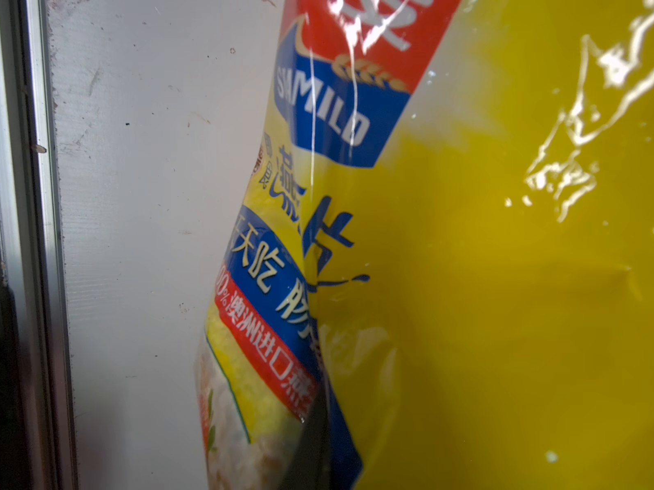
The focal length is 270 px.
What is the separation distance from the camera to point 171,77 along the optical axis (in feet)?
0.756

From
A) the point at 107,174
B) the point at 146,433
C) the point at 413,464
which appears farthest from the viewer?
the point at 146,433

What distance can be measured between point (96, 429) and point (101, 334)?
9.6cm

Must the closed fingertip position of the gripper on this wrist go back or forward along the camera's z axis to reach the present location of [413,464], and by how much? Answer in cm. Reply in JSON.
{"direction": "back", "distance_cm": 2.3}

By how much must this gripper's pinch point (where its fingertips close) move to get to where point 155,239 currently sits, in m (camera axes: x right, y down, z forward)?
(-0.159, -0.054, 0.162)

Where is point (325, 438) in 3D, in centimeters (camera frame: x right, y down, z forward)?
(0.0, 4.5, 7.0)

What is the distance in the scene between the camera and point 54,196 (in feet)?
0.743

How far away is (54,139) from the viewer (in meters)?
0.216

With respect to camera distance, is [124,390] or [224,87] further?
[124,390]

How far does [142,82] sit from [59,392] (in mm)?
265

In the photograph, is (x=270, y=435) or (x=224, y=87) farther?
(x=224, y=87)

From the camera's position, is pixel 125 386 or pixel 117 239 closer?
pixel 117 239

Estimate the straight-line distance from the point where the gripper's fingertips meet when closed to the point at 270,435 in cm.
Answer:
2.6

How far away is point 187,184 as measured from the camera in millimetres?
255

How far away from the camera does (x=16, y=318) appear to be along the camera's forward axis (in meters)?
0.234

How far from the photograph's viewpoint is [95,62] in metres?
0.212

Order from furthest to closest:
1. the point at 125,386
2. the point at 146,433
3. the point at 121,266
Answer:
the point at 146,433
the point at 125,386
the point at 121,266

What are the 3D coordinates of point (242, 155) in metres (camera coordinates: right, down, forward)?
(-0.080, -0.080, 0.267)

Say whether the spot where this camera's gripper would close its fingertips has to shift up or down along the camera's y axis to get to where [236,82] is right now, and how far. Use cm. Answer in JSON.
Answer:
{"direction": "up", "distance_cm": 18.4}

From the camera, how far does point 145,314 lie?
0.892 ft

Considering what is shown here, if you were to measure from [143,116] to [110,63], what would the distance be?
3.7cm

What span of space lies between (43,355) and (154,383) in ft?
0.295

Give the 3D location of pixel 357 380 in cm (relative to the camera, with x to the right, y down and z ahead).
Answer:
(0.9, 3.7, 8.1)

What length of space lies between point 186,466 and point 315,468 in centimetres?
36.8

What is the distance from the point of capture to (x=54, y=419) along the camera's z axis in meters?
0.270

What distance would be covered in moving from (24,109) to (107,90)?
5.4 centimetres

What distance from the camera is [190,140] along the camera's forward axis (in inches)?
9.74
